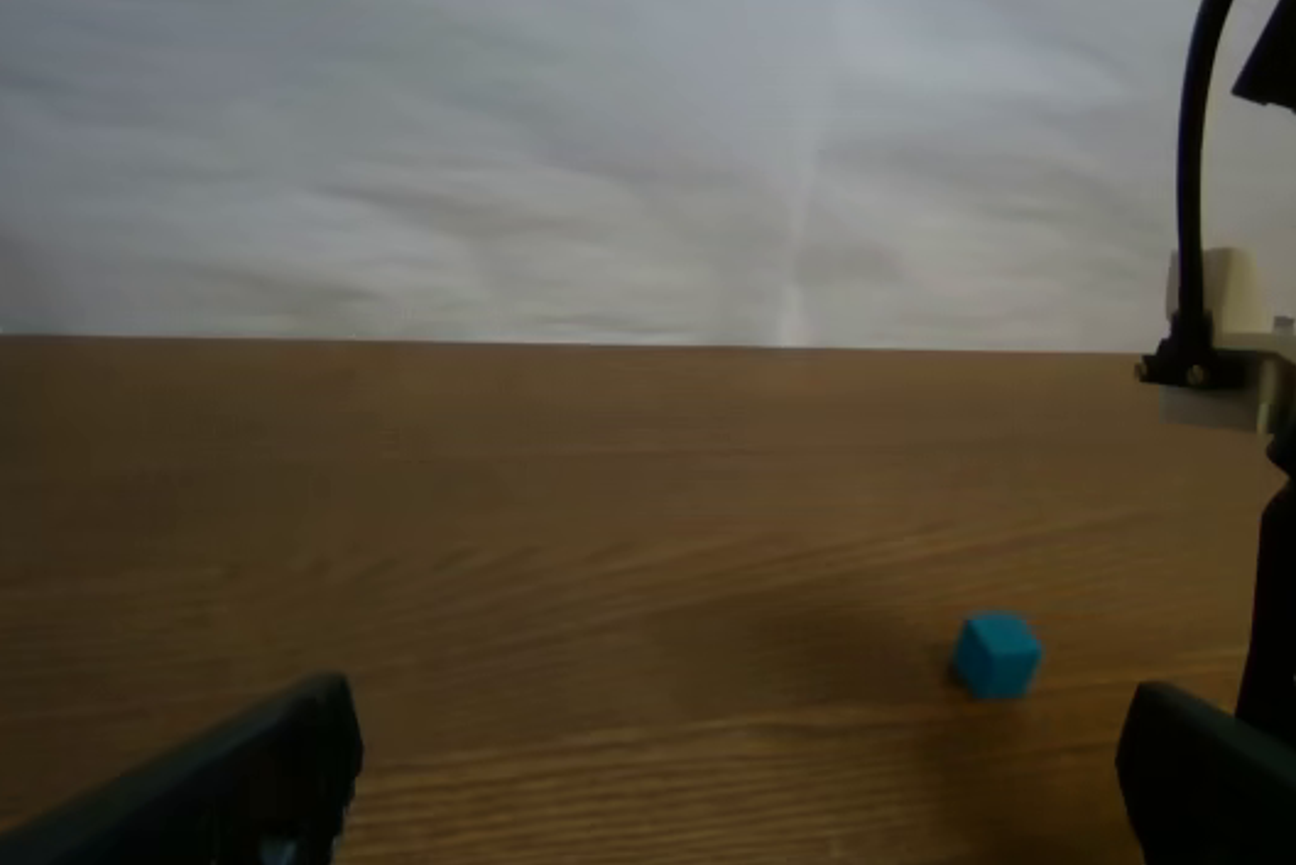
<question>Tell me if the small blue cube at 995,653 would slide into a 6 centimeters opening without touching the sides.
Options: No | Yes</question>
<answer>Yes</answer>
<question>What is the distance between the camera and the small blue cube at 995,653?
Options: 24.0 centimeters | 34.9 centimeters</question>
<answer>34.9 centimeters</answer>
